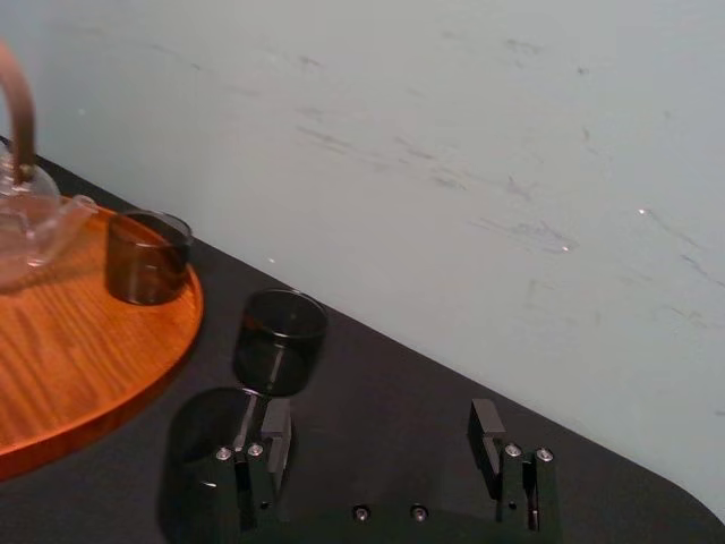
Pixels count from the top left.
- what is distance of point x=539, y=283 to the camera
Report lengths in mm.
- 406 millimetres
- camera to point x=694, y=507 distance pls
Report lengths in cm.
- 38.7 centimetres
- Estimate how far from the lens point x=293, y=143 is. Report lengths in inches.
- 17.9 inches
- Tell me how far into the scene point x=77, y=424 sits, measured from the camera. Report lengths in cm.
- 25.1 centimetres
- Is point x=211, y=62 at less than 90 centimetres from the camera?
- yes
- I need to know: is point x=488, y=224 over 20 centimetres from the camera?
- yes
